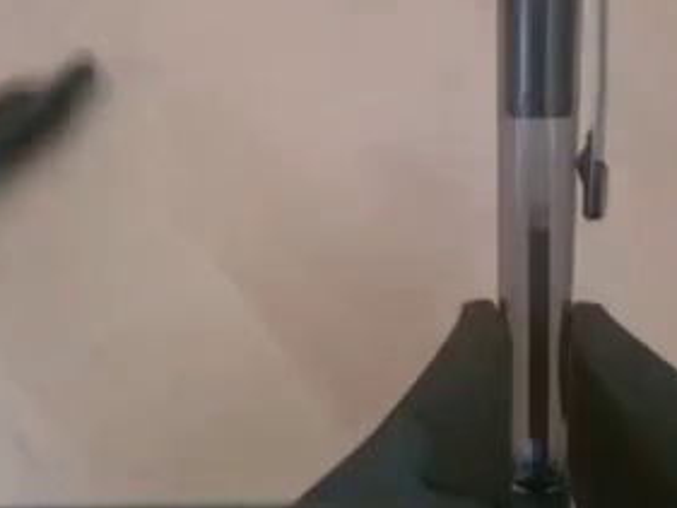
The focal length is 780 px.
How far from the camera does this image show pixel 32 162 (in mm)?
192

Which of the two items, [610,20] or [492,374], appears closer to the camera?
[492,374]

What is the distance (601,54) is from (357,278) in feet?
0.271

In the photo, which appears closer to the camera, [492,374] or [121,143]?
[492,374]

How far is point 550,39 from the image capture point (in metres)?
0.080

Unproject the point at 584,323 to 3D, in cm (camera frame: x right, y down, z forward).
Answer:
(3.0, 0.9, 9.2)

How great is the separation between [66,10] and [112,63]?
17 millimetres

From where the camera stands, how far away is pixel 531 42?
0.265 feet

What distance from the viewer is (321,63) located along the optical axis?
0.190m

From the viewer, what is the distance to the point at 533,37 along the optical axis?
8.0 centimetres

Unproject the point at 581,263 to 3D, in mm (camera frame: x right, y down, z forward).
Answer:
(59, 2, 184)

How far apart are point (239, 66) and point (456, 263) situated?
7.0 cm

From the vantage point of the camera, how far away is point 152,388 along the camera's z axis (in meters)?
0.188

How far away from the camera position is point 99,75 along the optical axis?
0.193 metres

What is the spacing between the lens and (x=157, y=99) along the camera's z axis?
0.192 meters

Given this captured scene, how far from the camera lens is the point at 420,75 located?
189 millimetres

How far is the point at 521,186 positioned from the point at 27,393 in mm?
141

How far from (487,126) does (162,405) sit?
0.100 meters

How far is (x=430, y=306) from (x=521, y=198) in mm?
101

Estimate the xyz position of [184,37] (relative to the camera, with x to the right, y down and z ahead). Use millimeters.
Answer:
(-36, -52, 192)

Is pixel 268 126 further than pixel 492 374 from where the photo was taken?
Yes
